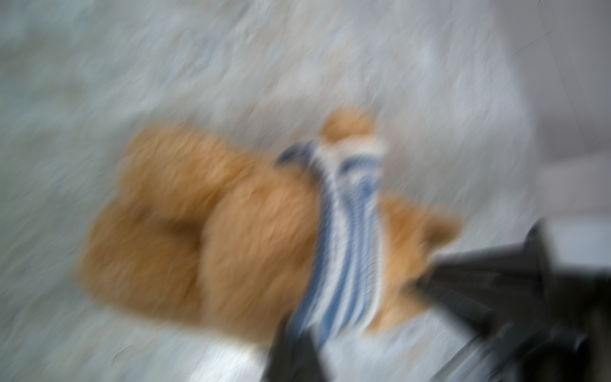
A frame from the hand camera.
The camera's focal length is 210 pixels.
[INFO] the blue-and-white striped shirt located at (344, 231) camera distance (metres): 0.102
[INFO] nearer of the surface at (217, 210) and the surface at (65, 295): surface at (217, 210)
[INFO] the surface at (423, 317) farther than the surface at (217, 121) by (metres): 0.059
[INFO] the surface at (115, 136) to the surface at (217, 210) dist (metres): 0.148
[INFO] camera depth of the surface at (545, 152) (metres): 0.479
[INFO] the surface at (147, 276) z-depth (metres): 0.118
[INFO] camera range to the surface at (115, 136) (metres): 0.185
